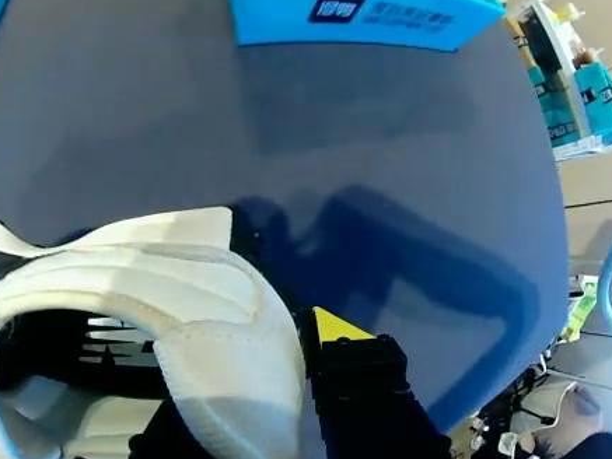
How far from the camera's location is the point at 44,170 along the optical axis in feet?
0.75

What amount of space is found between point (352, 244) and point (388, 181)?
91 mm

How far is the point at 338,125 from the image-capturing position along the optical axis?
1.084 ft

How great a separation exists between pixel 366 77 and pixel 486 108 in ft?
0.83

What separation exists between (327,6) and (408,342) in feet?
1.37

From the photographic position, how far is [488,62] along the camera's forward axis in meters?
0.43

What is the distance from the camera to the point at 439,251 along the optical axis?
0.37 meters

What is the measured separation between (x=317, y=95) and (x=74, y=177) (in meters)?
0.30

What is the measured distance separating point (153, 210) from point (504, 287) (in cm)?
53.2

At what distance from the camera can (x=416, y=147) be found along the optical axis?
0.36 m

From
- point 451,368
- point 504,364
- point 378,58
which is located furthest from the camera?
point 504,364

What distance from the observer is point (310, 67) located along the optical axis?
1.057 ft

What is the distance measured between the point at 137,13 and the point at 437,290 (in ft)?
1.79

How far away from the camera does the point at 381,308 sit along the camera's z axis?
1.123 feet

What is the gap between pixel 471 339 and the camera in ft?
1.28

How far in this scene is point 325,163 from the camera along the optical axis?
0.33 meters

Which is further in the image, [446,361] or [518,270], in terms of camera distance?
[518,270]

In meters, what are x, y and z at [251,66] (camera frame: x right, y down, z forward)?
(-0.063, -0.189, 0.301)

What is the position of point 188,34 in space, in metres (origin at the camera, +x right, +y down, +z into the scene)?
(-0.142, -0.234, 0.279)

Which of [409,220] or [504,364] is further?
[504,364]

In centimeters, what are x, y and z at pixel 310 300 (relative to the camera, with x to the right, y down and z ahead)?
(0.5, 7.7, 31.6)

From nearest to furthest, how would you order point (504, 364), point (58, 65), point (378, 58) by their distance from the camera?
point (58, 65), point (378, 58), point (504, 364)

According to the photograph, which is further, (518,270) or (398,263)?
(518,270)
